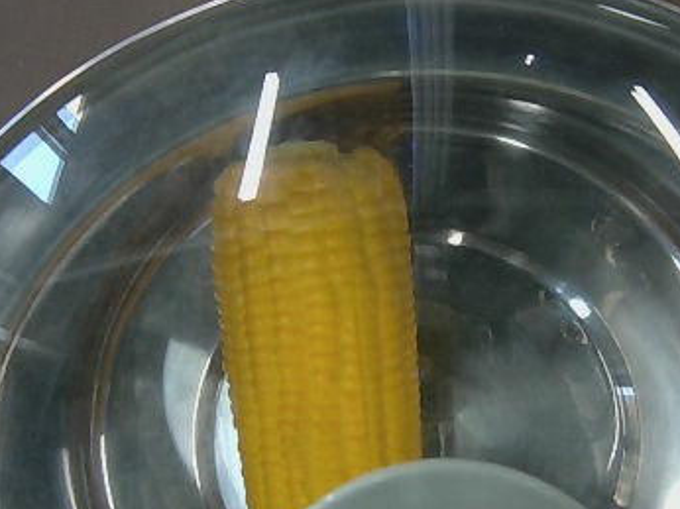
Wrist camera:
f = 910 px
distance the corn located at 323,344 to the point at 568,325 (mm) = 88
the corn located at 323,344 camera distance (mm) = 219
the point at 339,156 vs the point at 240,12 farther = point at 339,156
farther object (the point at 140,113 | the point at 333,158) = point at 333,158
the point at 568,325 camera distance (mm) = 268
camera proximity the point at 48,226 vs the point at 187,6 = point at 48,226
